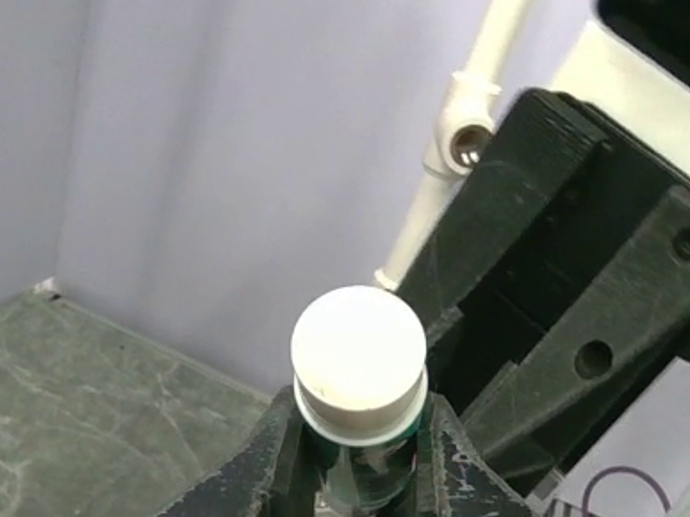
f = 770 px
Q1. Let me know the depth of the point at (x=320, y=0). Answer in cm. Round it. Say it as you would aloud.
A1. eighty-two centimetres

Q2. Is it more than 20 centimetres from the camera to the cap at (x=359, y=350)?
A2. nope

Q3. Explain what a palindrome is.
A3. A palindrome is a word or phrase that reads the same backwards as forwards.

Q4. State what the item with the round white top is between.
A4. It is between the dark gripper fingers at the bottom of the picture.

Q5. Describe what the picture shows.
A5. A dark gripper holds a green, see-through container with a white cap, with a cream-coloured pipe, a black bracket-like part and a pale wall behind it.

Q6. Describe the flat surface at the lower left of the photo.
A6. It is a grey-green surface with pale, marble-like veins.

